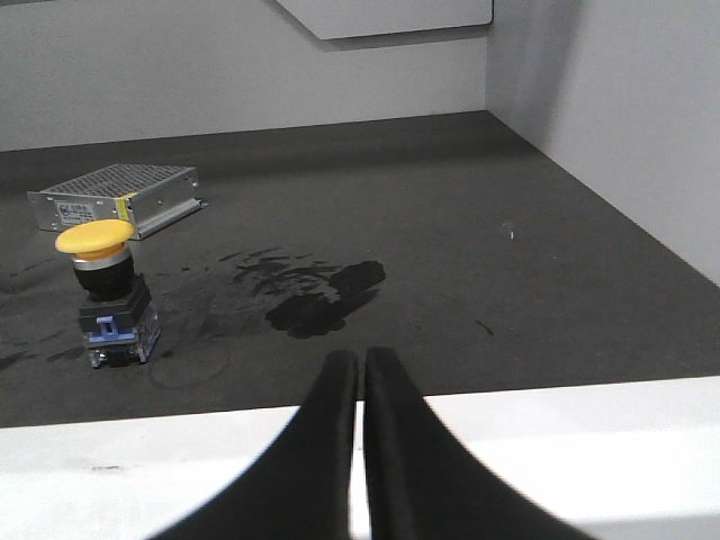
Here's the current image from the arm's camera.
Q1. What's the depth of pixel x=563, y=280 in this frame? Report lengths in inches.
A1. Depth: 14.3 inches.

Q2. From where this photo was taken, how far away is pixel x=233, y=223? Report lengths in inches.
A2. It's 20.5 inches away.

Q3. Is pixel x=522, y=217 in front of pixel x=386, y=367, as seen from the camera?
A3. no

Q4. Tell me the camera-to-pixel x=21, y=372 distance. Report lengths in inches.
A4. Looks like 12.6 inches.

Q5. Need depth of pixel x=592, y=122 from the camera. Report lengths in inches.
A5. I'd say 20.0 inches.

